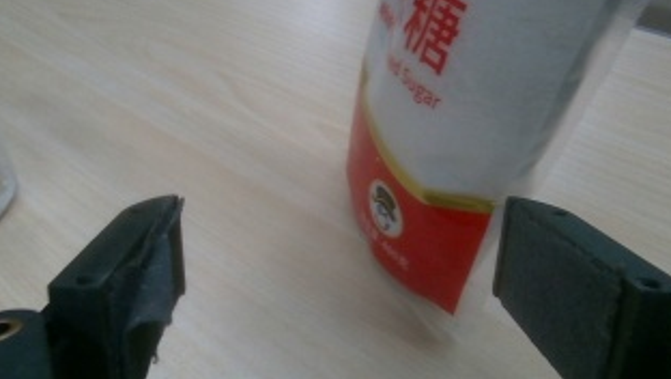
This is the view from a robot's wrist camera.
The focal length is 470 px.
Quick one: depth of the pouch @ (476, 95)? I need it in centimetres. Return JSON.
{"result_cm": 13}
Quick one: depth of point (444, 61)? I need it in centimetres. Return JSON.
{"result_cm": 13}
Quick one: depth of point (349, 337)? I need it in centimetres. Return JSON.
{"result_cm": 18}
Quick one: depth of point (192, 324)? I need it in centimetres. Return JSON.
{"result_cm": 17}
